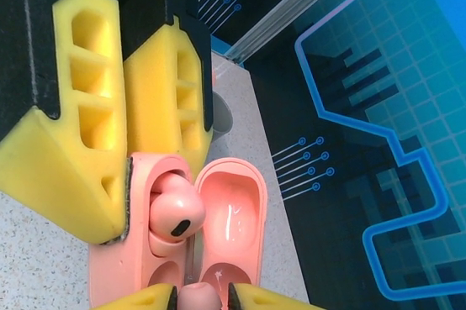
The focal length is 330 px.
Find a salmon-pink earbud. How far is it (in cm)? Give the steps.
Location: (177, 207)
Edge pixels: (175, 241), (179, 174)
Size in pixels = √((179 − 175)² + (241 − 174)²) = 67 px
Physical size ≈ 1.8 cm
Distance = focal length × physical size ÷ size in pixels = 330 × 1.8 ÷ 67 = 8.9 cm
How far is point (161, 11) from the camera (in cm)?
10.2
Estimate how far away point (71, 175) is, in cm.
7.6
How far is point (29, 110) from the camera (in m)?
0.068
